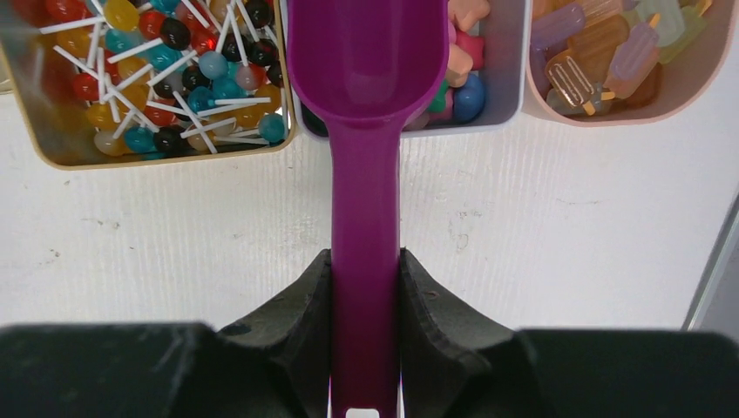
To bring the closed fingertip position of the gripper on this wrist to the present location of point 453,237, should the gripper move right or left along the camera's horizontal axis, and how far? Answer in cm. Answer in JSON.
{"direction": "right", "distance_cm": 5.5}

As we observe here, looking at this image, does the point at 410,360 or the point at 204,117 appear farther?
the point at 204,117

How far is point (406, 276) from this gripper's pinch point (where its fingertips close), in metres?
0.04

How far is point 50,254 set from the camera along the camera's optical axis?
8.92 inches

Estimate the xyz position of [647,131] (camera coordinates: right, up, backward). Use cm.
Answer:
(17.1, 5.0, -23.1)

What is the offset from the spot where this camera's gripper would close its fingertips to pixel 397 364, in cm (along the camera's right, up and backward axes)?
(1.0, -3.1, 3.0)

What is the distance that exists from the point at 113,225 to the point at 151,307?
5.8 cm

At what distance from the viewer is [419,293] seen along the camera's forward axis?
0.323ft

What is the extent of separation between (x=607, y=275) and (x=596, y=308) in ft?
0.09

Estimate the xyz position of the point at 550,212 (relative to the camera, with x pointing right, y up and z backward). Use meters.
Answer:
(0.116, 0.000, -0.242)

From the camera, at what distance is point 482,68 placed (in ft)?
0.64

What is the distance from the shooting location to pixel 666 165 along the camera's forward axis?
238mm

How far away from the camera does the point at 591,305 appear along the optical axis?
0.27m

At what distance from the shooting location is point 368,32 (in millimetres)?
133

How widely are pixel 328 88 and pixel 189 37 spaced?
0.10m

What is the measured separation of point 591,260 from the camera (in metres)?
0.26

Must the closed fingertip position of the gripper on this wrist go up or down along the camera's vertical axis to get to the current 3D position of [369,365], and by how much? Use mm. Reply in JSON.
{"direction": "down", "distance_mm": 30}

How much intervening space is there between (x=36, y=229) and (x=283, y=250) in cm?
14.5

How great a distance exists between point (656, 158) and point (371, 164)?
21.5 centimetres

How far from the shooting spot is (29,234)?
0.727ft

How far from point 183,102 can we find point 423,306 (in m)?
0.17

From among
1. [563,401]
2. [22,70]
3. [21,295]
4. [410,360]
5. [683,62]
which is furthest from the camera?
[21,295]

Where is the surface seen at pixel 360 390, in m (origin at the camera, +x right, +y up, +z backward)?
(-0.003, -0.055, -0.116)

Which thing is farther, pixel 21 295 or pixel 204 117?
pixel 21 295

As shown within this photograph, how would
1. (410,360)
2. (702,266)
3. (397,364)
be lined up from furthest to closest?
(702,266) > (397,364) > (410,360)

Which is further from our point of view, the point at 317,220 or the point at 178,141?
the point at 317,220

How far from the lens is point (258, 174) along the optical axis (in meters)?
0.22
